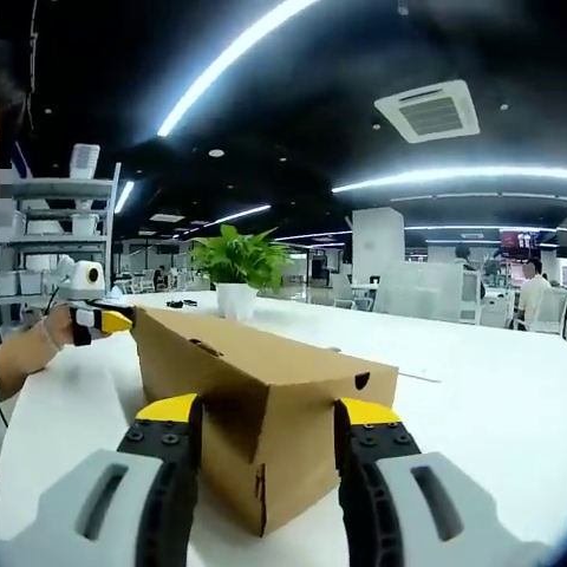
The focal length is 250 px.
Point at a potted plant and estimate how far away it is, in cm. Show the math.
Position in the image: (242, 265)
Edge pixels: (213, 283), (280, 244)
Size in the image = √((280 - 213)² + (283 - 244)²) = 78 px
Actual size ≈ 27.2 cm
Distance = focal length · actual size / size in the image = 250 · 27.2 / 78 = 87.2 cm
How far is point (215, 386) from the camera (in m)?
0.121
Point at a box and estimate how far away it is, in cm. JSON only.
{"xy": [268, 386], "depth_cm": 9.4}
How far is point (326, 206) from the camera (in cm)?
505.5
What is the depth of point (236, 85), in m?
1.766
